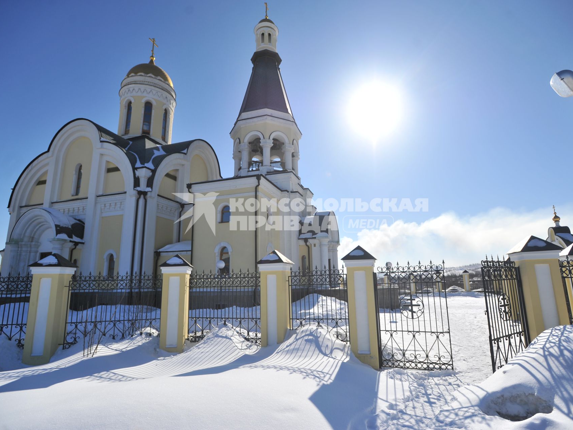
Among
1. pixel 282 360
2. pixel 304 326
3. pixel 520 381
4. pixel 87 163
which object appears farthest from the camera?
pixel 87 163

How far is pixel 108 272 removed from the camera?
14.8m

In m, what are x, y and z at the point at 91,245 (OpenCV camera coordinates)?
(-8.70, 1.36, 15.27)

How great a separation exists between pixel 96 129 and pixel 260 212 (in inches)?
364

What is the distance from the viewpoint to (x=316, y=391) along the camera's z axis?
13.4ft

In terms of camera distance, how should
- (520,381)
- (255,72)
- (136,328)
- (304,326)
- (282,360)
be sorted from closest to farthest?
(520,381) < (282,360) < (304,326) < (136,328) < (255,72)

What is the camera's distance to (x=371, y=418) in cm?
374

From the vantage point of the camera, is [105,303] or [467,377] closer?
[467,377]

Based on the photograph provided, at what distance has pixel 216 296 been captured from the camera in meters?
13.0

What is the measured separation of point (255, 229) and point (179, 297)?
6.62 metres

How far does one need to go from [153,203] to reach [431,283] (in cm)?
1264

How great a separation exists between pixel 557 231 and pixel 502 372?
1861cm

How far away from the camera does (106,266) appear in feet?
49.3

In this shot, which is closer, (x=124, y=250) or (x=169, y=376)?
(x=169, y=376)

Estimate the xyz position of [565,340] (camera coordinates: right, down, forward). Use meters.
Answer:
(3.12, 1.40, 3.63)

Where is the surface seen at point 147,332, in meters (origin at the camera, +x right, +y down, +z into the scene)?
(-3.24, 2.75, 7.96)

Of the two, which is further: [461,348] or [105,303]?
[105,303]

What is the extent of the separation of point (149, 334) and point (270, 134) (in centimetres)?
1216

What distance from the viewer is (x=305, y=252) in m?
18.2

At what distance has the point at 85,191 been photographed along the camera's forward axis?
16.3 meters

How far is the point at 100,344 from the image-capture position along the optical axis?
296 inches

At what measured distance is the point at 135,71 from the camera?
68.7 feet

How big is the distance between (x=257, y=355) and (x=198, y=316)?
12.1 feet
